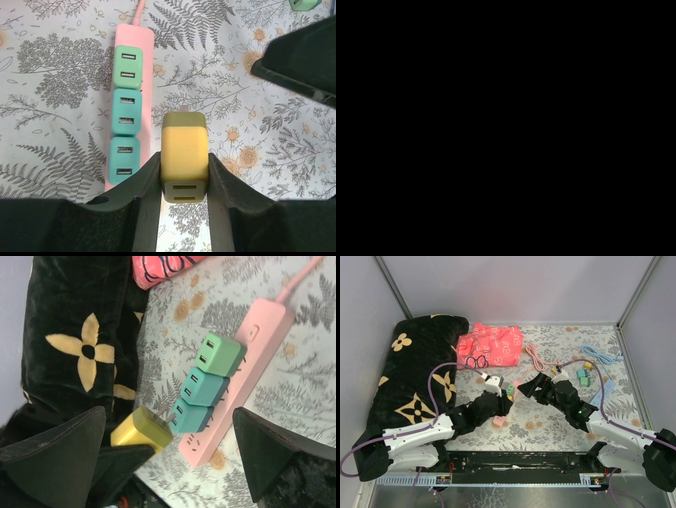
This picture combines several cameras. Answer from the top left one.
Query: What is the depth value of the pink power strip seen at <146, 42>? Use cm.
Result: The depth is 26.8 centimetres.
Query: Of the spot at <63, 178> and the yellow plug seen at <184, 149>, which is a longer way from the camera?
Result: Probably the spot at <63, 178>.
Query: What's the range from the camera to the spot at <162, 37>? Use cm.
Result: The depth is 30.5 centimetres.
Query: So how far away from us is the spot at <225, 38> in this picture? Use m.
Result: Approximately 0.331 metres.
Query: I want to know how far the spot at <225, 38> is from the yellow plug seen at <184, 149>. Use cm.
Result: It's about 26.5 centimetres.
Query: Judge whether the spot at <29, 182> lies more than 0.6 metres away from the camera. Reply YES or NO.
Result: NO
